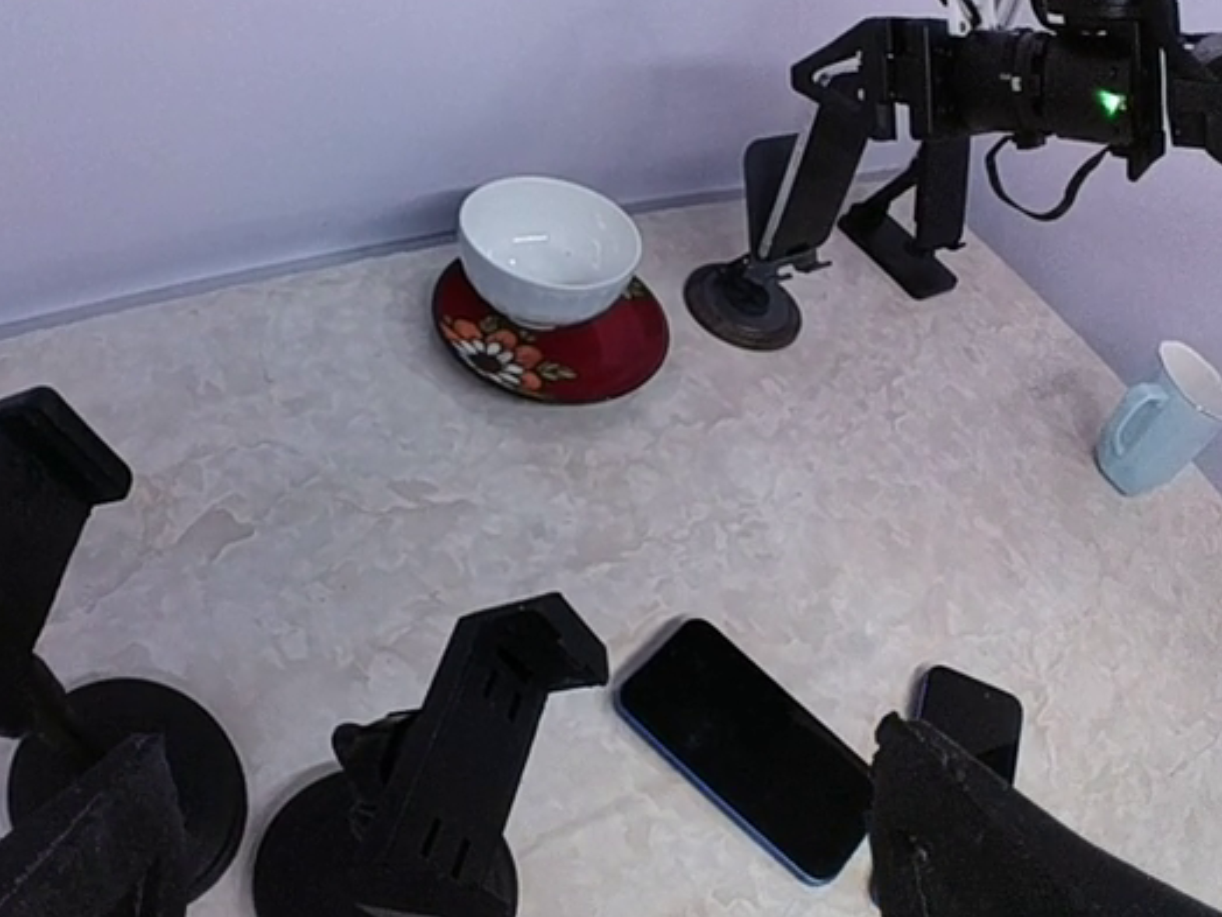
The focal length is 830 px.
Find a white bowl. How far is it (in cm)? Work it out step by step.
Position in the image: (551, 253)
Endpoints: (460, 253), (640, 253)
Size in pixels = 640 - 460 = 180 px
Real size ≈ 11.7 cm
Distance = focal length × real size / size in pixels = 830 × 11.7 / 180 = 54.0 cm
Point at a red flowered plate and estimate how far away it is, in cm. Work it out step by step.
Position in the image: (602, 358)
Endpoints: (437, 324), (669, 348)
Size in pixels = √((669 - 437)² + (348 - 324)²) = 233 px
Real size ≈ 15.3 cm
Distance = focal length × real size / size in pixels = 830 × 15.3 / 233 = 54.5 cm
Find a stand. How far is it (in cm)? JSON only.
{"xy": [390, 843], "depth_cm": 12.9}
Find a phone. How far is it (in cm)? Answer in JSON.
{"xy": [707, 708], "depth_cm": 37.8}
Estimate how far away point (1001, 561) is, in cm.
47.8
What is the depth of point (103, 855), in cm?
7.4
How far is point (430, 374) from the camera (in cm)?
51.8
